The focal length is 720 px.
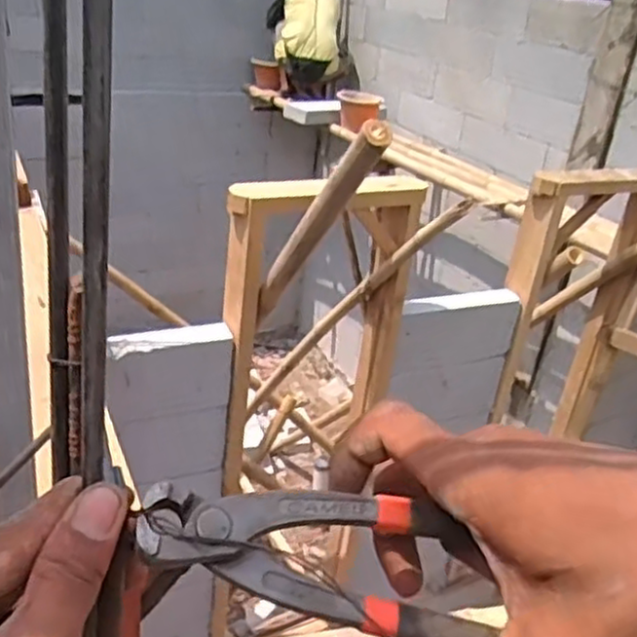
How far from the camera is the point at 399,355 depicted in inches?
79.32

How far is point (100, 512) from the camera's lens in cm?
24.1

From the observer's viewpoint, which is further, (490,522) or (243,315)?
(243,315)

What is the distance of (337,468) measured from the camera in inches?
11.33

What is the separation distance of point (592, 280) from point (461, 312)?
635 mm

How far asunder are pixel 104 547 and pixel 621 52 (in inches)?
109.84

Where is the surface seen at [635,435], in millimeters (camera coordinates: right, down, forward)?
(1133, 418, 2625)

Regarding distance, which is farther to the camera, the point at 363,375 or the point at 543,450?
the point at 363,375

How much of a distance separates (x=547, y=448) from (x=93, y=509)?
16.4 cm

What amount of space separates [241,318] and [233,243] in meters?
0.174

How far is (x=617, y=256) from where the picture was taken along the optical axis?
88.46 inches

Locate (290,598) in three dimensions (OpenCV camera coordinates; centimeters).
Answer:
(-1.0, 10.1, 26.2)

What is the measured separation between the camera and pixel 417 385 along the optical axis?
2.075 meters

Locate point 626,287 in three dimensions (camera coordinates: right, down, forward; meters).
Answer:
(0.953, -0.096, 2.249)

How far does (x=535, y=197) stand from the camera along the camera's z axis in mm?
2002

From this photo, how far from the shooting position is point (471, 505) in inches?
10.01

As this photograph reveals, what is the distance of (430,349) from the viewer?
2063 millimetres

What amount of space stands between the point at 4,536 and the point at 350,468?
0.416 ft

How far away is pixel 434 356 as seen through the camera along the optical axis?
81.89 inches

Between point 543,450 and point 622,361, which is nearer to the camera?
point 543,450

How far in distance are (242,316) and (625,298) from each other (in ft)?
4.190

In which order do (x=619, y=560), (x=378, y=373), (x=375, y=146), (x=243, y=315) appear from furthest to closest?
(x=378, y=373)
(x=243, y=315)
(x=375, y=146)
(x=619, y=560)

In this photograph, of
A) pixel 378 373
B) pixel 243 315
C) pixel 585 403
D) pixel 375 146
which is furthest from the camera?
pixel 585 403
